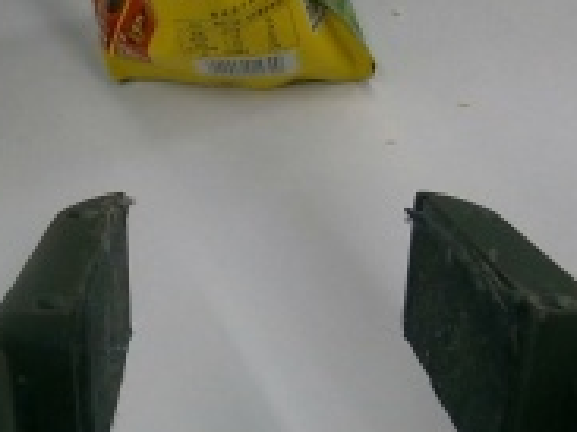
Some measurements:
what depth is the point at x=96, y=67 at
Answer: around 26 centimeters
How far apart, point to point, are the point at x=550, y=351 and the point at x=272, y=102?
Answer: around 18 centimeters
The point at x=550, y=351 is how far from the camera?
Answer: around 7 centimeters
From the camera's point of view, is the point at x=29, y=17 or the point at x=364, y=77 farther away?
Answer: the point at x=29, y=17
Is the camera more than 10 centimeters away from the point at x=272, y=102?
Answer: yes
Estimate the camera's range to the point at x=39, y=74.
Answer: around 26 centimeters
